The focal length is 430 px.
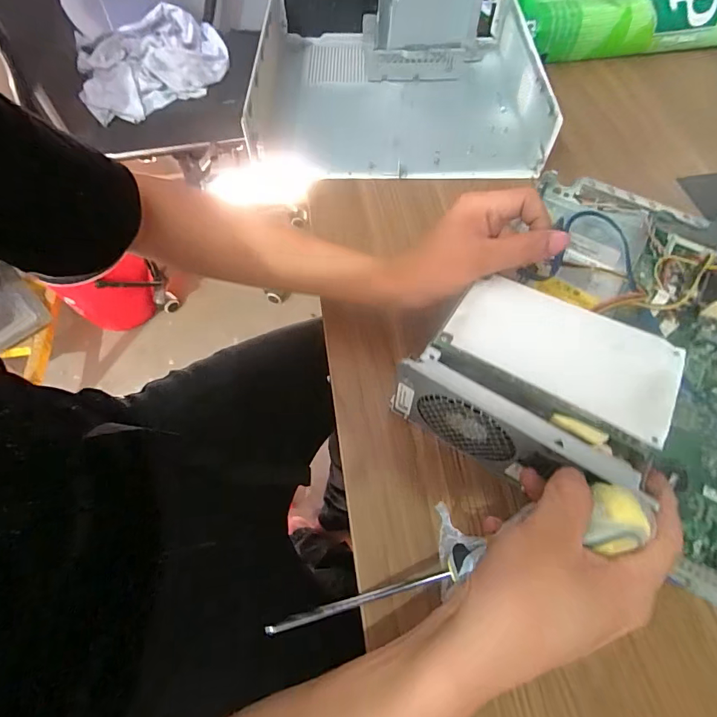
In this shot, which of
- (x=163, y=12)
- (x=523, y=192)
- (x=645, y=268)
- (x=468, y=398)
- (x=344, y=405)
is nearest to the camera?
(x=468, y=398)

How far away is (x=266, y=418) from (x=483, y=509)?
0.251 metres

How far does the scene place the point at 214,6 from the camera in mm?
1048

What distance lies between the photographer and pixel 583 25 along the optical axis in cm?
57.5

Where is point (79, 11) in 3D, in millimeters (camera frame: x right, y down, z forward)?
(-652, -811, 1002)

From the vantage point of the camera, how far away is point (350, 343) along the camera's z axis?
384mm

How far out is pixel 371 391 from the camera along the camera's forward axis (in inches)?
14.21

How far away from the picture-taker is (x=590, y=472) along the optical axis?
0.244 metres

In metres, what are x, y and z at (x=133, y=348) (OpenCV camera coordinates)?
(-0.628, -0.028, 1.195)

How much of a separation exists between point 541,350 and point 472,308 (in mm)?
53

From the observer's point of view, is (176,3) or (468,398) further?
(176,3)

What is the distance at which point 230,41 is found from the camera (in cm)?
104.3

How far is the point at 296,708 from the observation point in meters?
0.232

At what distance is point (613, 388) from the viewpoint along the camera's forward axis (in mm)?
263

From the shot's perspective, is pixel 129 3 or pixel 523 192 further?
pixel 129 3

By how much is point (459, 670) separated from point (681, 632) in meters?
0.187

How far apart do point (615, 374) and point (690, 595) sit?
16.2 centimetres

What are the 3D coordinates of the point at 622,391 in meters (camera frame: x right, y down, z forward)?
(0.161, 0.020, 0.262)

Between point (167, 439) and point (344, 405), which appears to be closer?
point (344, 405)

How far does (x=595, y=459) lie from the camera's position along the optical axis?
245 millimetres

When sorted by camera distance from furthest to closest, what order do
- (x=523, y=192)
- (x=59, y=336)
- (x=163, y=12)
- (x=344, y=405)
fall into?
(x=59, y=336), (x=163, y=12), (x=344, y=405), (x=523, y=192)

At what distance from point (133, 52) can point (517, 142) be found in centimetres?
87.1

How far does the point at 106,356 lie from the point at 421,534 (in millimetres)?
1156
